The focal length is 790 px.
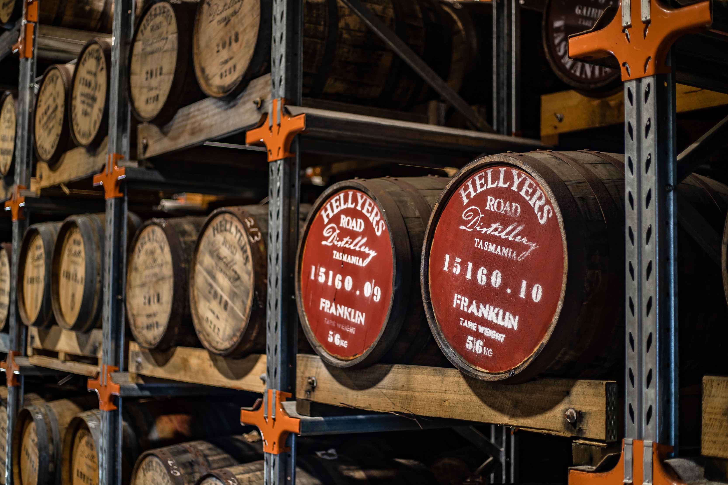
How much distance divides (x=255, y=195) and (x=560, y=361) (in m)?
3.42

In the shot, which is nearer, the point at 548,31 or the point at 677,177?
the point at 677,177

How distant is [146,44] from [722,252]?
3.32 meters

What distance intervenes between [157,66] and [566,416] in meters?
2.92

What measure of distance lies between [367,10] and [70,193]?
3.52 metres

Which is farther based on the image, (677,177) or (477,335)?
(477,335)

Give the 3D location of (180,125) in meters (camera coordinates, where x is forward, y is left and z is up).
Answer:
(4.01, 0.92, 0.59)

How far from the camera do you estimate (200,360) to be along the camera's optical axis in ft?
12.4

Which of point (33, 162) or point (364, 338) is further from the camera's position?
point (33, 162)

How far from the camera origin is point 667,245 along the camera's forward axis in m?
1.87

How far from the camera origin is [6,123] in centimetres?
683

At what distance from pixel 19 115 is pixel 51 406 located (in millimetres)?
2336

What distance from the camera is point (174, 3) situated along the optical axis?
3957 mm

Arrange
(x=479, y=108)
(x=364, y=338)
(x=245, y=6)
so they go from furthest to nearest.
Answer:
(x=479, y=108) → (x=245, y=6) → (x=364, y=338)

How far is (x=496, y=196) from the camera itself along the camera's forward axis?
7.34ft

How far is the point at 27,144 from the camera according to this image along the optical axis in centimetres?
622

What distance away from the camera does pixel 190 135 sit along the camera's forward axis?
3.92 metres

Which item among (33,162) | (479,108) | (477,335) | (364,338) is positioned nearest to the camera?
(477,335)

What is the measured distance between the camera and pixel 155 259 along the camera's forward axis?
13.4 feet

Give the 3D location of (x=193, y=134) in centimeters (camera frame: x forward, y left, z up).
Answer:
(388, 83, 53)

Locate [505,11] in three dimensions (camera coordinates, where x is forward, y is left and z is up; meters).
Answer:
(4.10, -0.73, 1.19)

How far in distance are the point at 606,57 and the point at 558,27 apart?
1.65 metres

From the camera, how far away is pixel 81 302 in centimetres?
491
